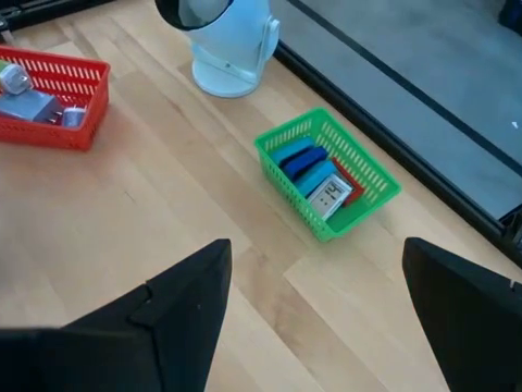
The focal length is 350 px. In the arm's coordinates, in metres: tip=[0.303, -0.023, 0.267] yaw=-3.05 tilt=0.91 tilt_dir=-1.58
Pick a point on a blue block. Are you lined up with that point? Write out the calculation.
Blue block: pixel (303, 143)
Where the gripper would land, going straight down: (262, 360)
Error right in the picture: about 0.040 m
Error up in the picture: about 0.250 m
Picture right, in the arm's axes = (cos(yaw), sin(yaw)) = (cos(-3.05), sin(-3.05)) = (-0.996, -0.091)
Picture up, in the arm's axes = (-sin(yaw), cos(yaw)) = (0.091, -0.996)
Move = error right * picture right + error up * picture up = 0.040 * (-0.996, -0.091) + 0.250 * (0.091, -0.996) = (-0.017, -0.253) m
Target = tip + move = (0.303, -0.023) + (-0.017, -0.253) = (0.286, -0.276) m
Length of the move = sqrt((-0.017)^2 + (-0.253)^2) = 0.254 m
Lined up (within 0.02 m)? 0.254 >= 0.02, so no
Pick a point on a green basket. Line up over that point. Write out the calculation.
Green basket: pixel (315, 124)
Where the gripper would land, going straight down: (262, 360)
Error right in the picture: about 0.057 m
Error up in the picture: about 0.284 m
Picture right, in the arm's axes = (cos(yaw), sin(yaw)) = (cos(-3.05), sin(-3.05)) = (-0.996, -0.091)
Picture up, in the arm's axes = (-sin(yaw), cos(yaw)) = (0.091, -0.996)
Move = error right * picture right + error up * picture up = 0.057 * (-0.996, -0.091) + 0.284 * (0.091, -0.996) = (-0.031, -0.288) m
Target = tip + move = (0.303, -0.023) + (-0.031, -0.288) = (0.272, -0.311) m
Length of the move = sqrt((-0.031)^2 + (-0.288)^2) = 0.290 m
Lined up before the move (within 0.02 m)? 0.290 >= 0.02, so no
